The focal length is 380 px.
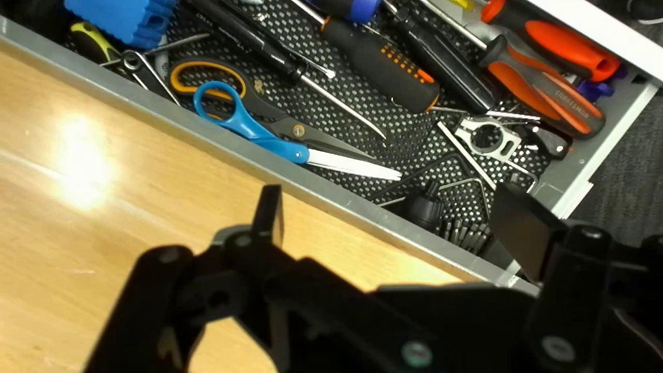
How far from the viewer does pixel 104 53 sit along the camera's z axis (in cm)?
31.6

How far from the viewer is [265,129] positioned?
1.088 feet

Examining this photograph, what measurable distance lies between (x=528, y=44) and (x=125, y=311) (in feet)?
1.093

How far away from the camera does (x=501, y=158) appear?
1.158 feet

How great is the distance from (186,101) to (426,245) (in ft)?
0.796

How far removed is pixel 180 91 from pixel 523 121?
0.306 meters

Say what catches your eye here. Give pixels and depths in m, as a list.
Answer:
- blue block (127, 21): 0.295 m

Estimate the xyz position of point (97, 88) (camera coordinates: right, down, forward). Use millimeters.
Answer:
(-171, -72, 275)

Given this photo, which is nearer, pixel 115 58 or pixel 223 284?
pixel 223 284

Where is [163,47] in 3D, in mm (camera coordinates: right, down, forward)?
(-144, -119, 322)

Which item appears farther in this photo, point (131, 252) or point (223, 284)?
point (131, 252)

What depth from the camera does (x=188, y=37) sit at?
33.0cm

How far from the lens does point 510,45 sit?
0.315 meters

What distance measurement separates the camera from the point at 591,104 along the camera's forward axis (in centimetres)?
31.1

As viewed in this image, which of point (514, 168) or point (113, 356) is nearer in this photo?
point (113, 356)

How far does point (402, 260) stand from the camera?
0.297 metres

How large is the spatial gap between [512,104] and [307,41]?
19.0cm

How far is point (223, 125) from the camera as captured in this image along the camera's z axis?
325 millimetres
